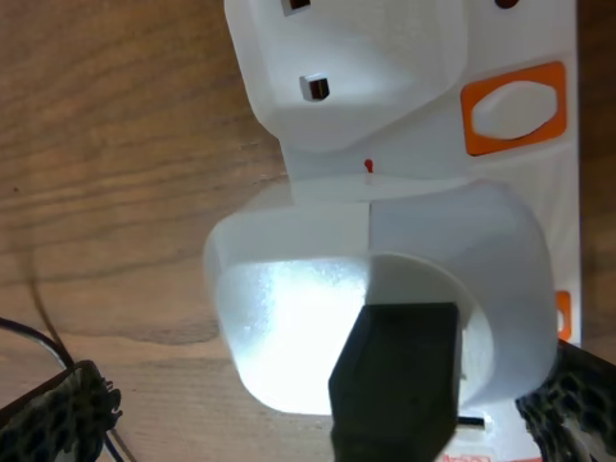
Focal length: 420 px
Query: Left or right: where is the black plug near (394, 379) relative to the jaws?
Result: Right.
